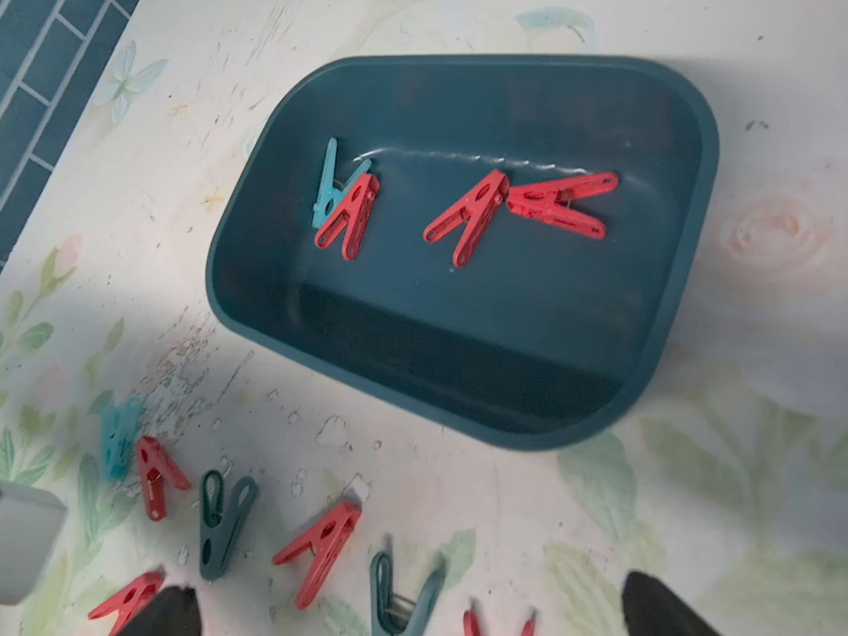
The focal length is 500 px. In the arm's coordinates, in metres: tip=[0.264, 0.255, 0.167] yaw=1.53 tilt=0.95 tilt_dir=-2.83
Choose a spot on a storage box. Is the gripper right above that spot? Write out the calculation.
Storage box: at (447, 358)
Going straight down, the gripper lands at: (548, 572)
Offset right in the picture ≈ -0.043 m
Offset up in the picture ≈ 0.099 m
Picture right, in the arm's axes = (cos(yaw), sin(yaw)) = (cos(1.53), sin(1.53)) = (0.041, 0.999)
Picture up, in the arm's axes = (-sin(yaw), cos(yaw)) = (-0.999, 0.041)
Move = offset right * picture right + offset up * picture up = -0.043 * (0.041, 0.999) + 0.099 * (-0.999, 0.041) = (-0.101, -0.039) m
New position = tip + move = (0.264, 0.255) + (-0.101, -0.039) = (0.163, 0.216) m
Distance to move = sqrt((-0.101)^2 + (-0.039)^2) = 0.108 m
Lined up (within 0.02 m)? 0.108 >= 0.02, so no
